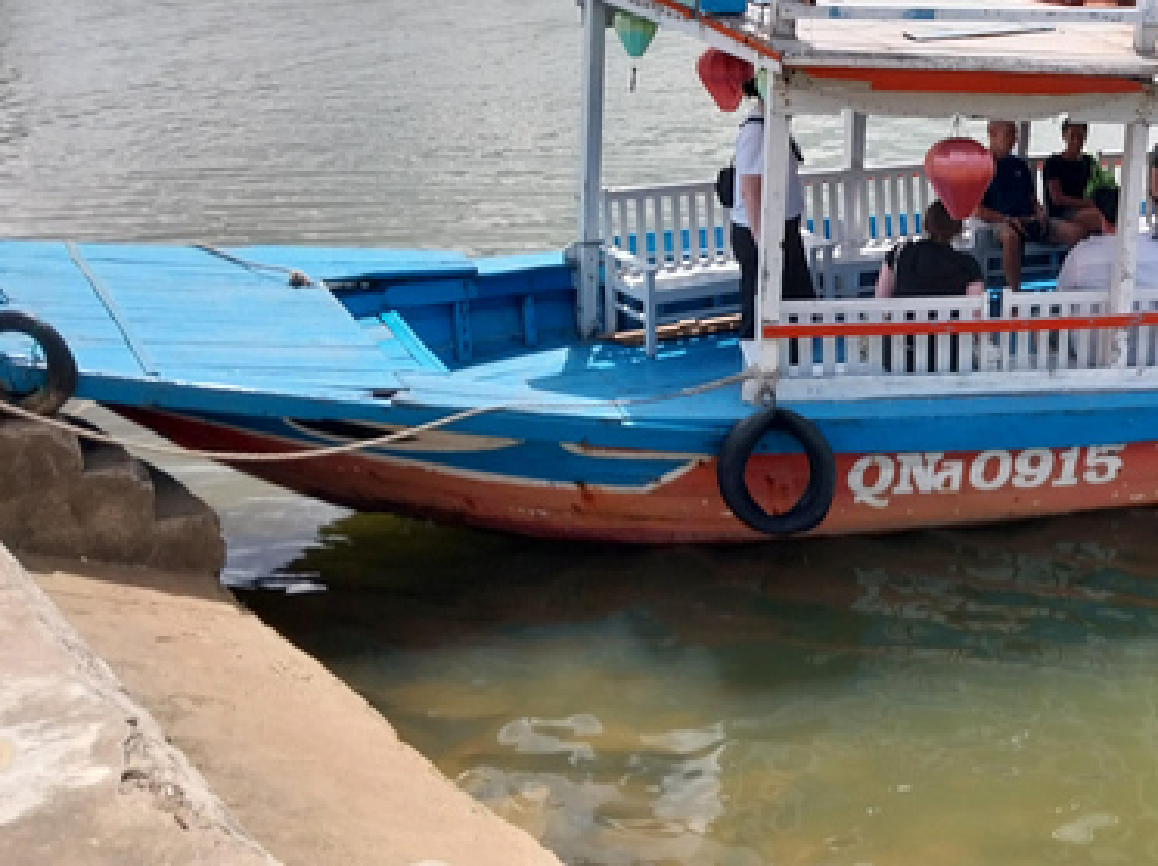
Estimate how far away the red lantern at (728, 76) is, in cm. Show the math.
Endpoints: (697, 58), (749, 81)
True size ≈ 26.3 cm
Size in pixels = sqrt((749 - 697)^2 + (81 - 58)^2) = 57 px
Focal length ≈ 1650 px
Distance from the camera = focal length * true size / size in pixels = 1650 * 26.3 / 57 = 761.3 cm
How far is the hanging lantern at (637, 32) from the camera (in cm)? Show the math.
Endpoints: (632, 13), (632, 58)
True size ≈ 21.3 cm
Size in pixels = 58 - 13 = 45 px
Distance from the camera = focal length * true size / size in pixels = 1650 * 21.3 / 45 = 781.0 cm
